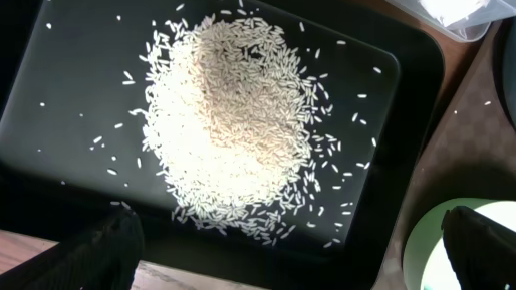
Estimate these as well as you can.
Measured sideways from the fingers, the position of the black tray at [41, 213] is 15.3 cm left.
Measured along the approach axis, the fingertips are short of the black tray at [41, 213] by 7.9 cm.
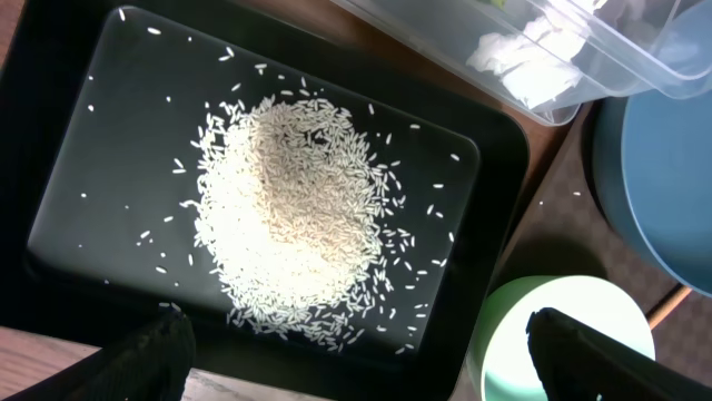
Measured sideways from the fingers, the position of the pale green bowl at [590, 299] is 15.5 cm right.
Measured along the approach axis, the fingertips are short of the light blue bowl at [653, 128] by 20.1 cm.
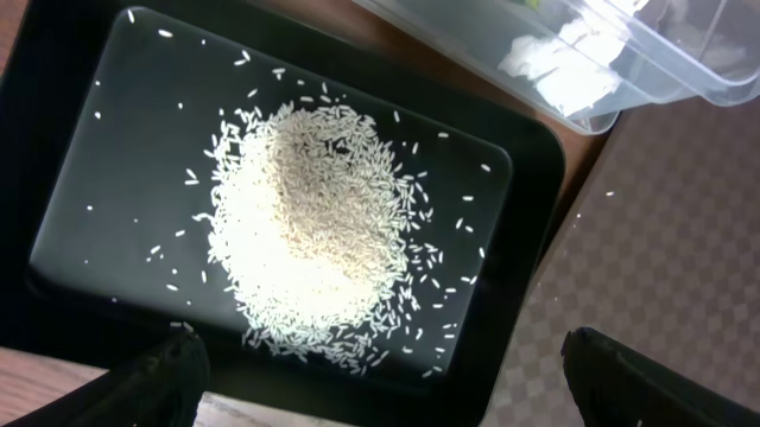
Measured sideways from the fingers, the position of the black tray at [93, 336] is 15.1 cm left.
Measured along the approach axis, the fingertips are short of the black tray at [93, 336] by 8.0 cm.
